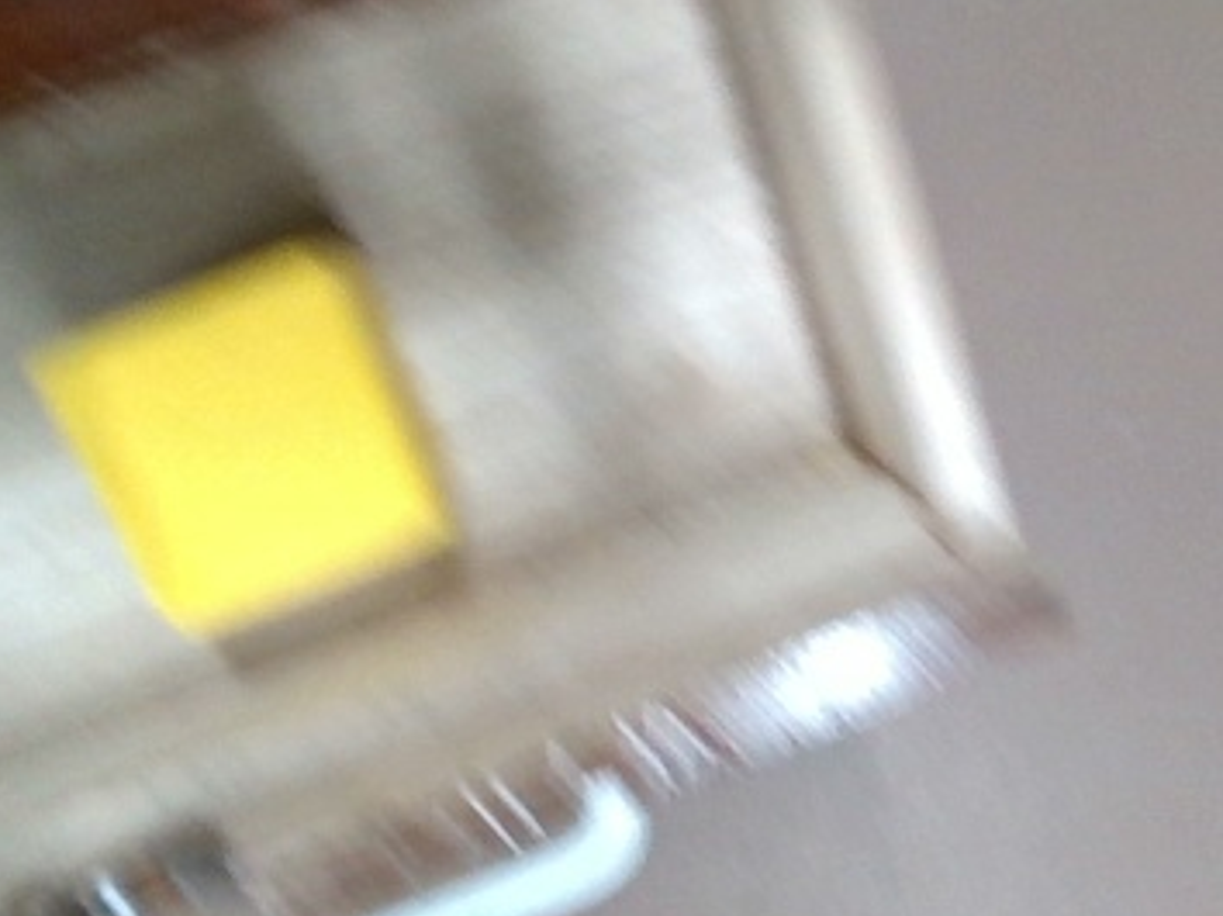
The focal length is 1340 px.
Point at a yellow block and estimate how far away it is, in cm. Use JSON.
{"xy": [236, 419], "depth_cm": 21.8}
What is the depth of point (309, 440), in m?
0.220
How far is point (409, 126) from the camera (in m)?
0.260
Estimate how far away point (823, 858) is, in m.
0.427
